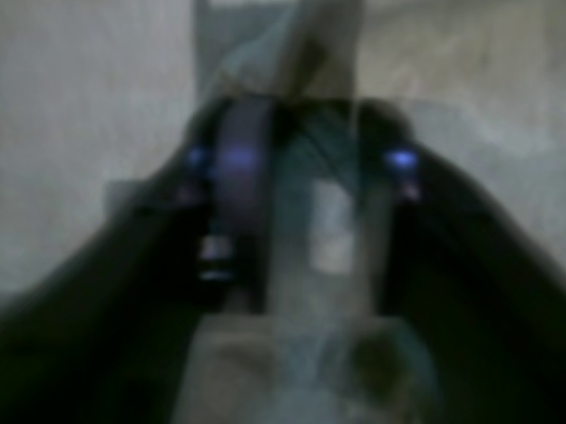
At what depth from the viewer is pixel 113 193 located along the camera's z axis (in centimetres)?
12.6

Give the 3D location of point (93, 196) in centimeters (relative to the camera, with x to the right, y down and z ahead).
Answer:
(-4.7, -0.4, 12.7)

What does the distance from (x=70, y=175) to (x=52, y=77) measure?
0.079 feet

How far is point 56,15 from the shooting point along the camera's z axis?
0.111 m

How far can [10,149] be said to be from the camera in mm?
125

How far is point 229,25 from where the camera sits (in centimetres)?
10.3

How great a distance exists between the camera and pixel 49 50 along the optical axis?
0.114 m

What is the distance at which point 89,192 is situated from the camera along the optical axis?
0.127 meters

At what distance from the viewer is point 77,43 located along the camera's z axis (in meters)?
0.113

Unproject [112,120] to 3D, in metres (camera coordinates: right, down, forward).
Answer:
(-0.040, -0.022, 0.119)

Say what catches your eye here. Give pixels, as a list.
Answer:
- t-shirt (546, 74)

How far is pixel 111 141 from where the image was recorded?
12.1cm
